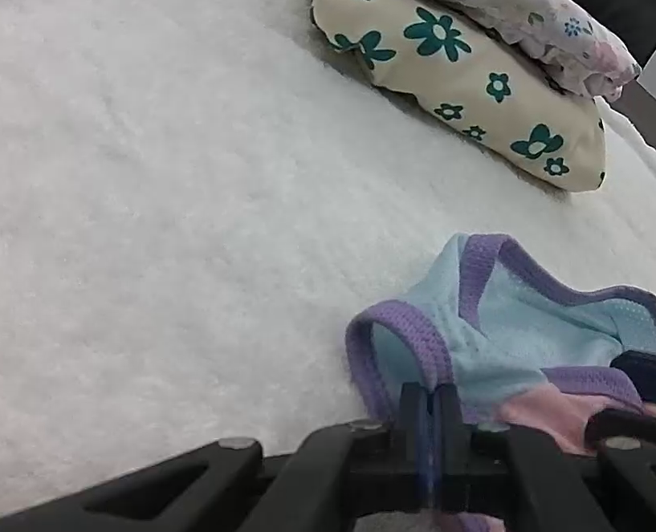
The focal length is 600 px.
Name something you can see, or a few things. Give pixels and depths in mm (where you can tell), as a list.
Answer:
- light blue garment (513, 348)
- white fleece blanket (65, 127): 162 mm

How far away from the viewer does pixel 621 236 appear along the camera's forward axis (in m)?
0.361

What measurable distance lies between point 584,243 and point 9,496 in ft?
1.006

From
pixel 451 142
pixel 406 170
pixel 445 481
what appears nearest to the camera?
pixel 445 481

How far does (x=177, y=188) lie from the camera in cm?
17.4

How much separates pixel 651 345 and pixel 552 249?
7.3cm

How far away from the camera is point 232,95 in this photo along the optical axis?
0.709ft

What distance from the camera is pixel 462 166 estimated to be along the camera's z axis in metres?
0.288

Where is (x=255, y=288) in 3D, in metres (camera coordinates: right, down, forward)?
(-0.020, 0.006, 0.168)

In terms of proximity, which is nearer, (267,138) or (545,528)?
(545,528)

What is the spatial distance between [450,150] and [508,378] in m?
0.156

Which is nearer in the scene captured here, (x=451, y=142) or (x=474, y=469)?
(x=474, y=469)

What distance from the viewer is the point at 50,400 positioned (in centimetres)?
11.6

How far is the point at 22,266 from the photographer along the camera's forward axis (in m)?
0.130

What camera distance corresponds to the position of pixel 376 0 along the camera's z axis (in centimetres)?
25.5

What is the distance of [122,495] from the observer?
0.080 m

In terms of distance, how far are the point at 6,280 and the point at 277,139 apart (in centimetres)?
11.8

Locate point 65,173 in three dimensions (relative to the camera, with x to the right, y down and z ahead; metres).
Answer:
(-0.073, -0.025, 0.153)
